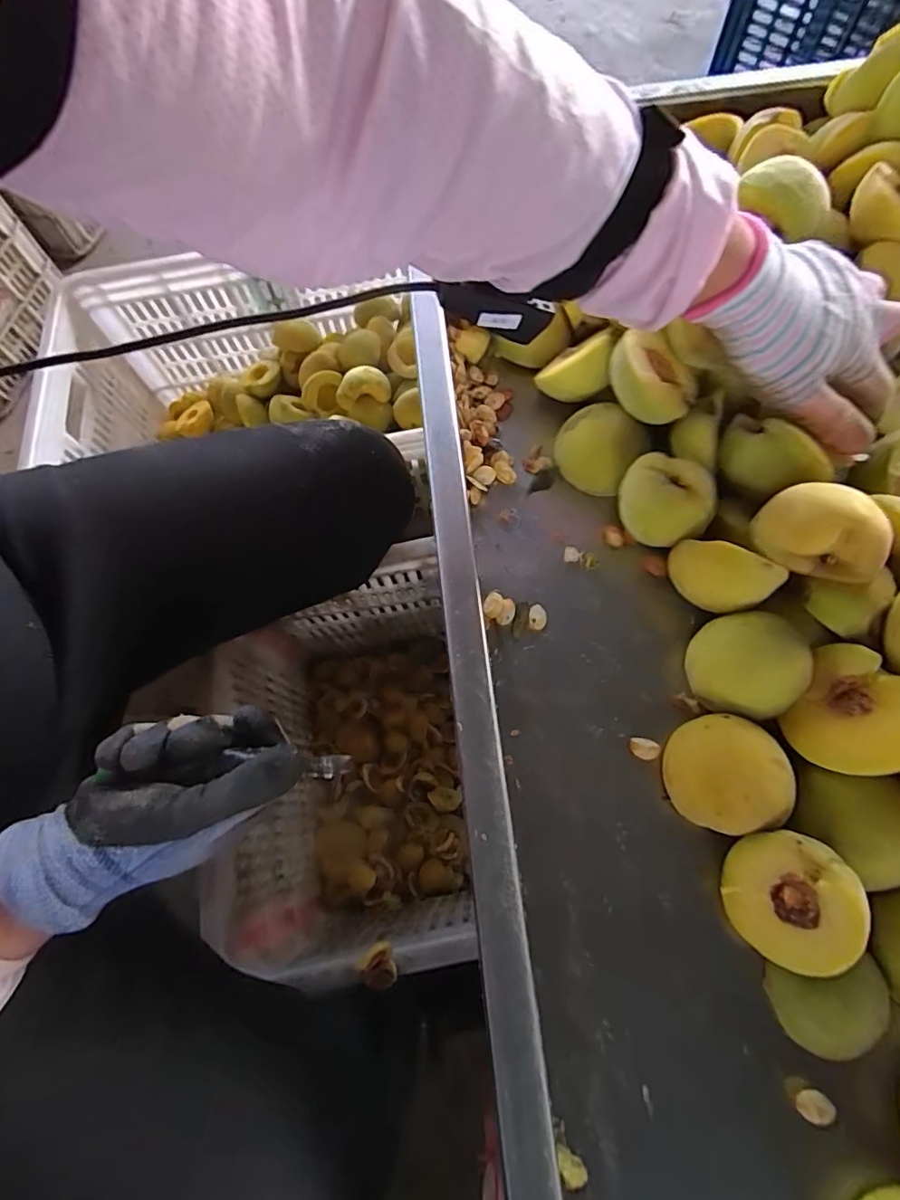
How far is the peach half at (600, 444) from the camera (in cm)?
37.4
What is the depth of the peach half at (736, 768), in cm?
28.7
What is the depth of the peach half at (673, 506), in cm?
33.2
